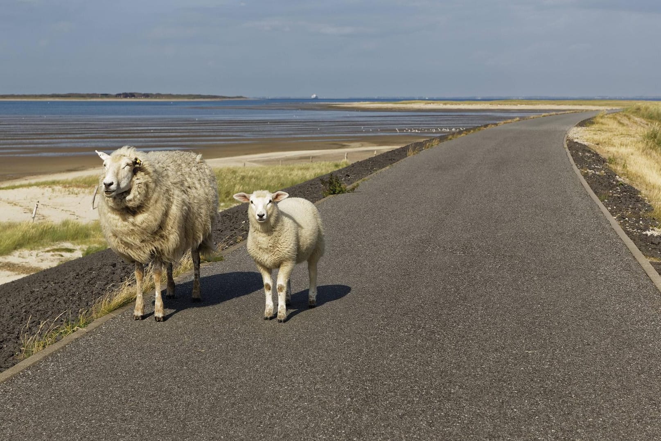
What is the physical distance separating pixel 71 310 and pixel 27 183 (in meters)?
21.8

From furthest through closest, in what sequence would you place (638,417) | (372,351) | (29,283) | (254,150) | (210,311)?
(254,150) > (29,283) > (210,311) > (372,351) > (638,417)

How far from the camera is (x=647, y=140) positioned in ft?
107

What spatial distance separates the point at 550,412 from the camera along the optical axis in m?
5.35

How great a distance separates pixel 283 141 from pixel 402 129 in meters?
19.3

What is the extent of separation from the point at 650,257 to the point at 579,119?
170 feet

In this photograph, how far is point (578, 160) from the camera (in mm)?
25109

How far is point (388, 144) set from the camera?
50500mm

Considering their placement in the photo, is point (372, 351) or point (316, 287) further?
point (316, 287)

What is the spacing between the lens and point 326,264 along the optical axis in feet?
34.4

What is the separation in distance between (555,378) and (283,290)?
3.26 metres

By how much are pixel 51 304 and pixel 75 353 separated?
3.88 metres

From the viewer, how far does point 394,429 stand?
199 inches

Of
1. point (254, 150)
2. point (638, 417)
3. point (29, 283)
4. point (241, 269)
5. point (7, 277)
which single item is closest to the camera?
point (638, 417)

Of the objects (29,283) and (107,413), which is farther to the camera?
(29,283)

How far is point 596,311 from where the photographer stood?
8000 millimetres

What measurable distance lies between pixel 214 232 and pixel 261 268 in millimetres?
7065

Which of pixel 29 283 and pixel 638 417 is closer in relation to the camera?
pixel 638 417

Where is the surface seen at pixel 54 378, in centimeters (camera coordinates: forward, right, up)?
(617, -278, -159)

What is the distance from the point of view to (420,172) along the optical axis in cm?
2247

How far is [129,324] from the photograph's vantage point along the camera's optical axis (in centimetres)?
777

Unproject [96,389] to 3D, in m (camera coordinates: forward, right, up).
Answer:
(5.90, -2.25, -1.62)

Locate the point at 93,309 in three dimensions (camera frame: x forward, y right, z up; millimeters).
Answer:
(8352, -3232, -1215)
